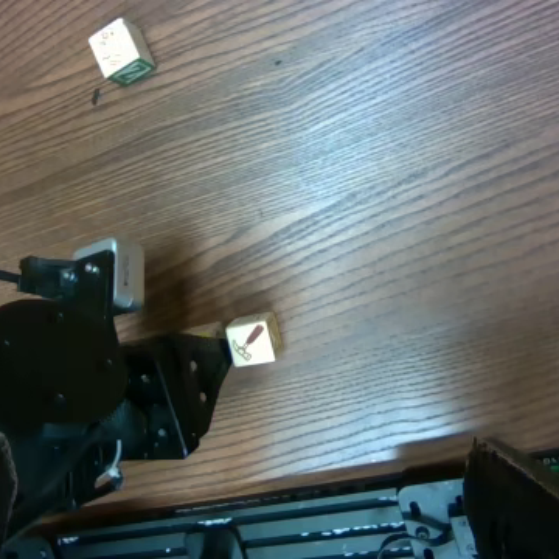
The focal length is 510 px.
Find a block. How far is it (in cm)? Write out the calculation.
Position in the image: (118, 44)
Opposite edges: (97, 63), (144, 42)
Size in the image = sqrt((144 - 97)^2 + (63 - 42)^2) = 51 px
Actual size: about 3.6 cm
Depth = focal length * actual size / size in the image = 510 * 3.6 / 51 = 36.0 cm
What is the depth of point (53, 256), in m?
0.424
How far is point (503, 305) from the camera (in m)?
0.331
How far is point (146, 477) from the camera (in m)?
0.431
